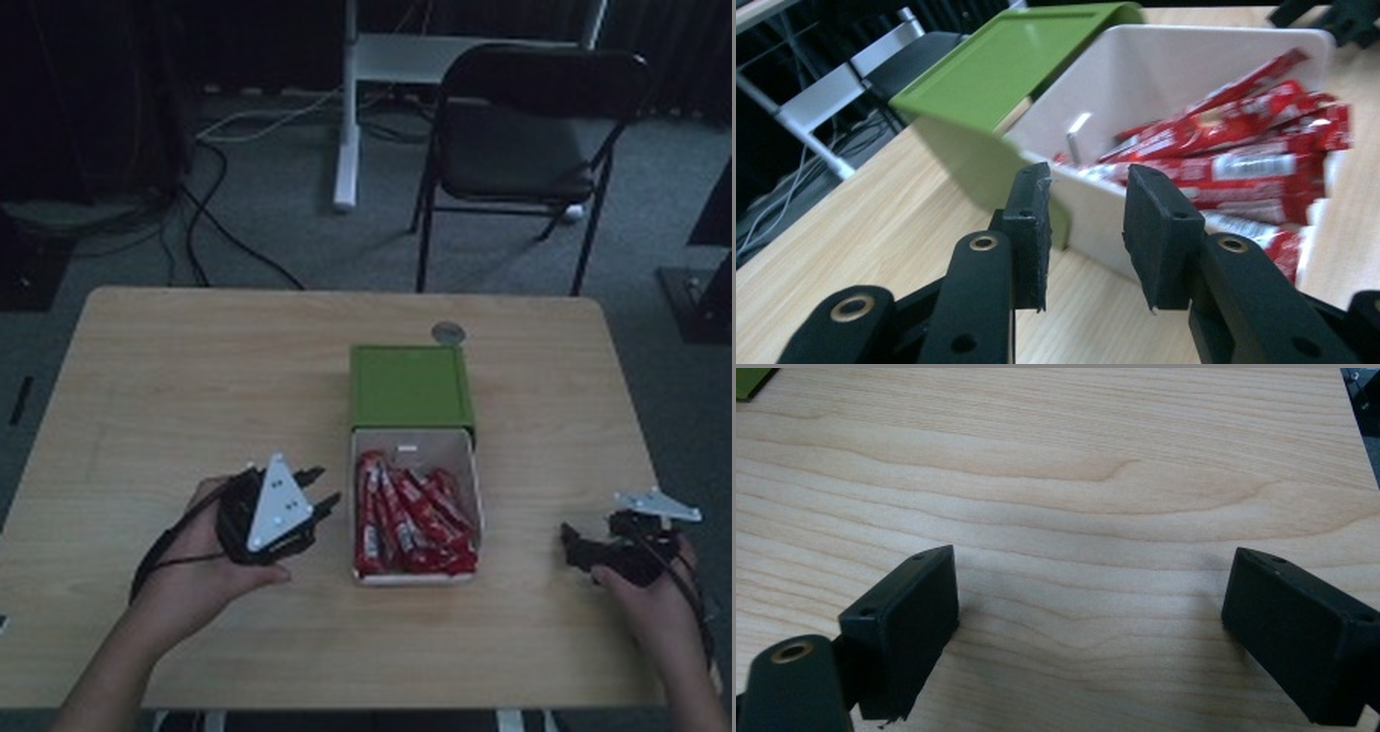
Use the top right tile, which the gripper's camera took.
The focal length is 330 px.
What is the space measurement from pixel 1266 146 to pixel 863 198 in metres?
0.419

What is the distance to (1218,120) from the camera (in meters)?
0.191

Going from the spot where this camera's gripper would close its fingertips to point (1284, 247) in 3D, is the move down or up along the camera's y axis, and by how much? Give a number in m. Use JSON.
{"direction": "down", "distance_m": 0.020}

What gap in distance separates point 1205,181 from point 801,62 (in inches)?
76.96

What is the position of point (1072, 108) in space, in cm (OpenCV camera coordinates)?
(1.0, -5.2, 23.2)

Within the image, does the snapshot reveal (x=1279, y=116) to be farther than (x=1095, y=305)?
No

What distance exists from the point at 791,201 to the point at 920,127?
194.1cm

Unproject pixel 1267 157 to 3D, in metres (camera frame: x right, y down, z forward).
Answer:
(0.104, -0.013, 0.162)

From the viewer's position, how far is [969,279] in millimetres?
61

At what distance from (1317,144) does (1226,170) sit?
0.044 meters

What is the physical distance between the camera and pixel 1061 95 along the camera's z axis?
21.9cm

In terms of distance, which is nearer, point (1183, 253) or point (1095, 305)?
point (1183, 253)

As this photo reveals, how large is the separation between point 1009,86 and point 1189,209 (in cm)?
16.0

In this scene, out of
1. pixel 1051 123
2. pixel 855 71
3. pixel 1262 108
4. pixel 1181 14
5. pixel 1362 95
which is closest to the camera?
pixel 1262 108

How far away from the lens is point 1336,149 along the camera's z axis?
16.4 centimetres

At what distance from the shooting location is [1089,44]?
9.01 inches

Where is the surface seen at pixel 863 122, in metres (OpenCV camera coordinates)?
(-1.118, -0.348, 1.890)

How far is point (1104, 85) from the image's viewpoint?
0.828ft

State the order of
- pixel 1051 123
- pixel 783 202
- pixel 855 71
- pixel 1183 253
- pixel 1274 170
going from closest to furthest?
pixel 1183 253
pixel 1274 170
pixel 1051 123
pixel 855 71
pixel 783 202

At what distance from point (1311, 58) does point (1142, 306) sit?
0.176 meters

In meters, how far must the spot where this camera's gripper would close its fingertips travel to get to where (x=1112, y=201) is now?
0.041

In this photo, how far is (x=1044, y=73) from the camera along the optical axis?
19.8 cm

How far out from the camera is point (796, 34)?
4.866ft

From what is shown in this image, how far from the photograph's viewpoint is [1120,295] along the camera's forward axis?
0.751ft

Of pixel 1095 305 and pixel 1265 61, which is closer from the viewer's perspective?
pixel 1265 61

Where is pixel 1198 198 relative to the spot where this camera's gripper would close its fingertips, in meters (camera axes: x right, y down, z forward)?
(0.065, 0.001, 0.061)

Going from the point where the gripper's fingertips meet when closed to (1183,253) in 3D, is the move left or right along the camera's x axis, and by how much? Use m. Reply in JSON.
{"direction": "right", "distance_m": 0.019}
